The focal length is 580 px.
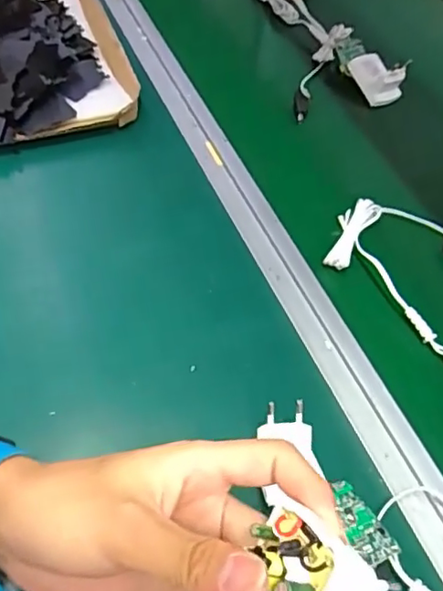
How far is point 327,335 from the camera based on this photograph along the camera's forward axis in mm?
466

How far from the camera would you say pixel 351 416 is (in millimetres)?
421

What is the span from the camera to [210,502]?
227 mm

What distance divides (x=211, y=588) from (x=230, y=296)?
0.30m

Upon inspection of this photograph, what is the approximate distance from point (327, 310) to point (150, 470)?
287mm

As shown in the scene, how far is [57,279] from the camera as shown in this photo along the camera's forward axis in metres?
0.47

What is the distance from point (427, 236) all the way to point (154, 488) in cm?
41.1

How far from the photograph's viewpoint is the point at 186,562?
19.3 centimetres

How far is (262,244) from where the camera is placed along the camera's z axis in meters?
0.51

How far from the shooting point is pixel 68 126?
1.878 feet

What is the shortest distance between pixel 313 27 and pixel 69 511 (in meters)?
0.67

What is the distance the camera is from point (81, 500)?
0.21 m

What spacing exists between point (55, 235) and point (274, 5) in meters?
0.45

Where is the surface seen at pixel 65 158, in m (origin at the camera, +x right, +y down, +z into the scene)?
(-0.154, -0.129, 0.559)

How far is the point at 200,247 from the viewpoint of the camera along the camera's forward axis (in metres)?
0.49

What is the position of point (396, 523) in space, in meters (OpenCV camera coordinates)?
(0.109, 0.147, 0.366)

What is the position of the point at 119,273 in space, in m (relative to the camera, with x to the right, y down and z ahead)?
(-0.088, -0.015, 0.481)
